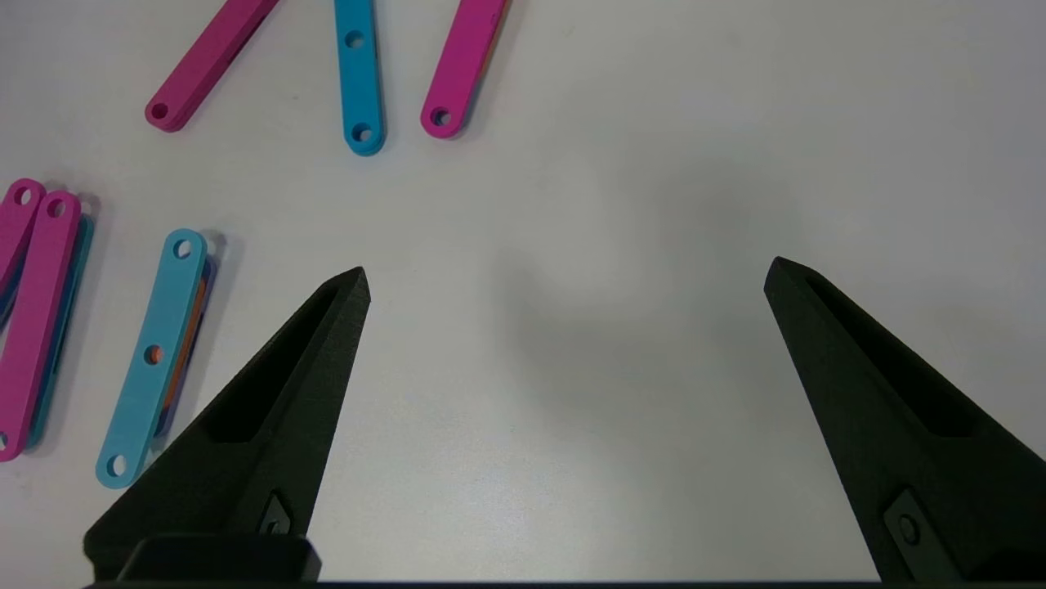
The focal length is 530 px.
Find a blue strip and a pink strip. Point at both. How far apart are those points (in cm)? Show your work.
Blue strip: at (140, 406), depth ≈ 23.6 cm
Pink strip: at (208, 58), depth ≈ 26.5 cm
Gap in the image plane ≈ 16.9 cm
Depth gap = 26.5 - 23.6 = 2.9 cm
Total distance = √(gap in the image plane² + depth gap²) = √(16.9² + 2.9²) = 17.1 cm
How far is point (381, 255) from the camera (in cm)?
24.7
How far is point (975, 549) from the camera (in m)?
0.065
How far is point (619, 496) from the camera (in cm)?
21.6
